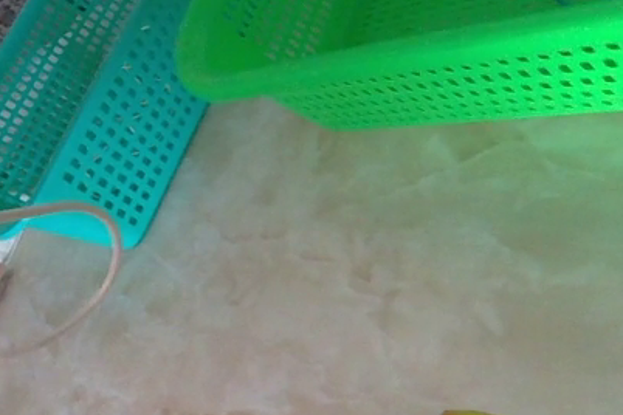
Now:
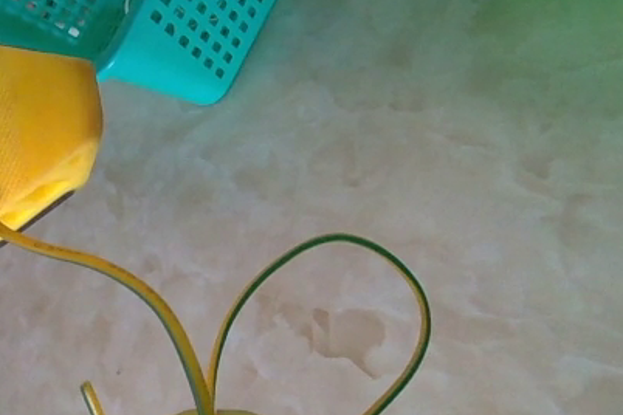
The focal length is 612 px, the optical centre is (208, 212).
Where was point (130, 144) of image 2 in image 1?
[67, 290]
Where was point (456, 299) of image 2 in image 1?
[310, 390]
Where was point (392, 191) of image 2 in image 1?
[263, 305]
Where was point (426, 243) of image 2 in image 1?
[288, 346]
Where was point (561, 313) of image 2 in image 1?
[384, 390]
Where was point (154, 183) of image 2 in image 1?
[84, 321]
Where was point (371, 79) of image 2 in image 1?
[247, 216]
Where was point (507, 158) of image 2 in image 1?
[343, 268]
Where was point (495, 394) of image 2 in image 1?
out of view
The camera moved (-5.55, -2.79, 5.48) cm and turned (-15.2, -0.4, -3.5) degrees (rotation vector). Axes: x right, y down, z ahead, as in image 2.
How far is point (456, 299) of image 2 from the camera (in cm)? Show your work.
Same point in image 1: (310, 390)
Lens distortion: small
Corrected for the turn = (310, 390) rotated by (15.2, 0.4, 3.5) degrees = (304, 229)
Shift in x = 304 − 456 = -152 px
Pixels from centre = 304 − 208 = 96 px
Depth = (focal length × move right − pixels from centre × move ahead) ÷ shift = (612 × (-5.55) − 96 × 5.48) ÷ (-152) = (-3396.6 − 526.08) ÷ (-152) = -3922.68 ÷ (-152) = 25.8 cm
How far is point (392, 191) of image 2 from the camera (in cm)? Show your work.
Same point in image 1: (263, 305)
Lens distortion: small
Corrected for the turn = (263, 305) rotated by (15.2, 0.4, 3.5) degrees = (266, 145)
Shift in x = 266 − 392 = -126 px
Pixels from centre = 266 − 208 = 58 px
Depth = (focal length × move right − pixels from centre × move ahead) ÷ shift = (612 × (-5.55) − 58 × 5.48) ÷ (-126) = (-3396.6 − 317.84) ÷ (-126) = -3714.44 ÷ (-126) = 29.5 cm
